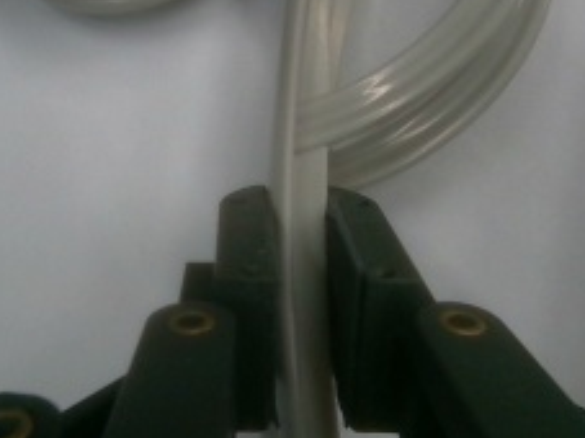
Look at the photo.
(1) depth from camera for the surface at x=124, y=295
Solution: ~4.9 inches
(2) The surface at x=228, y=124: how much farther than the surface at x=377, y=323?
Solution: ~2.4 inches
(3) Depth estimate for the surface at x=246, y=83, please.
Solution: ~5.4 inches
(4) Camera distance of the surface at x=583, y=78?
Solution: ~5.7 inches
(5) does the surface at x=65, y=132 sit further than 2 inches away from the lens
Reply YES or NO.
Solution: YES
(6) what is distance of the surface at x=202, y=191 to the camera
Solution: ~5.1 inches
